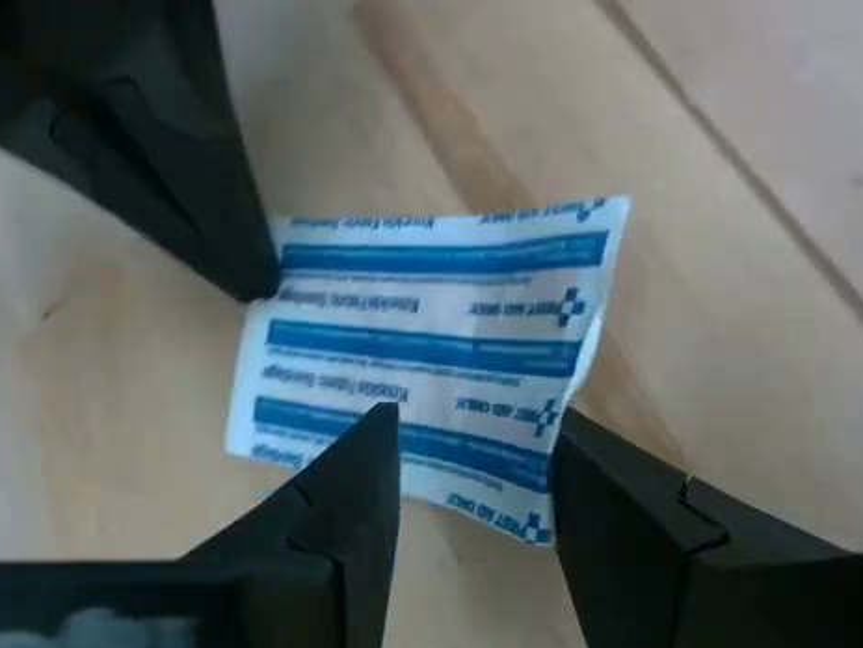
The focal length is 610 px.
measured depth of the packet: 0.121 m
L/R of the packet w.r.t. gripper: left
